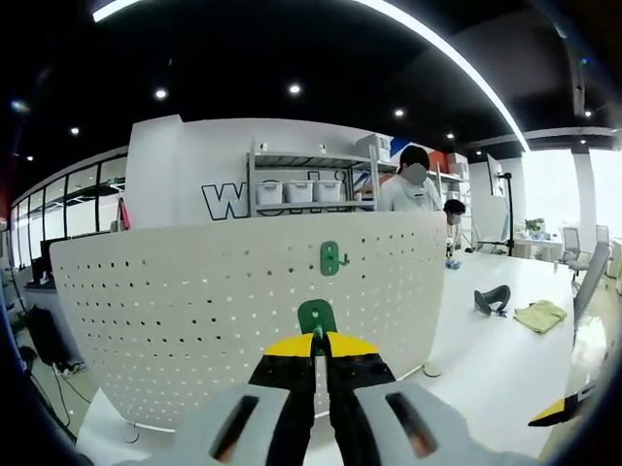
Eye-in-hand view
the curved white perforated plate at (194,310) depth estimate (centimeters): 20.1
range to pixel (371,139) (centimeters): 260.9
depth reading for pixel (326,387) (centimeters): 28.0
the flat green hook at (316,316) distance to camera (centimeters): 13.4
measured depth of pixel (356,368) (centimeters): 6.7
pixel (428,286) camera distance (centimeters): 34.6
